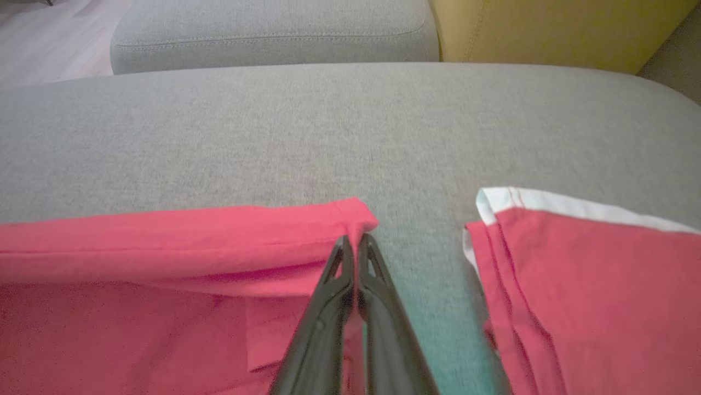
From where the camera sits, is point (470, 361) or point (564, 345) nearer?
point (564, 345)

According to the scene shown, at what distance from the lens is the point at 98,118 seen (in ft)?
0.798

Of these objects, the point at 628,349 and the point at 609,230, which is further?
the point at 609,230

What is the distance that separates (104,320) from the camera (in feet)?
0.461

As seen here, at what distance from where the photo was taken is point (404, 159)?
0.197 metres

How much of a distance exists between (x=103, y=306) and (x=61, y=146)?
0.181 metres

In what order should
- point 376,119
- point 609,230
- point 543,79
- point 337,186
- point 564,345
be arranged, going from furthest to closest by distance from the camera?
point 543,79, point 376,119, point 337,186, point 609,230, point 564,345

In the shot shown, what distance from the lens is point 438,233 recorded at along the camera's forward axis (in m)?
0.165

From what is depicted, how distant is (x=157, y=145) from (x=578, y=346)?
0.287 m

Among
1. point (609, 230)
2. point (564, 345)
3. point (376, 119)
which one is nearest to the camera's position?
point (564, 345)

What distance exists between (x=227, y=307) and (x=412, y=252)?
107 mm

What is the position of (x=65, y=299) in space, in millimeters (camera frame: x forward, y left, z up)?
(145, 161, -45)

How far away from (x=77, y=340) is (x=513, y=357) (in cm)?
21.3

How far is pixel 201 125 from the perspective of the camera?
8.89 inches

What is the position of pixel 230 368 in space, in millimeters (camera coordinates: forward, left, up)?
(130, 59, -73)

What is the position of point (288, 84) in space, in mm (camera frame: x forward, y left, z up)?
(260, 60, 130)

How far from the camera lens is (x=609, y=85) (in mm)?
263

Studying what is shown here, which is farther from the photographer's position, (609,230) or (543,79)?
(543,79)

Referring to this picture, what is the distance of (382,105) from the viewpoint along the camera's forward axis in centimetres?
23.4

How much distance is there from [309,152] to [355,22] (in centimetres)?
31.7

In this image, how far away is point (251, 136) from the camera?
8.43 inches

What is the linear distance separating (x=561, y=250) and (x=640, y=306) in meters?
0.036

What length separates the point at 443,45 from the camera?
0.437m
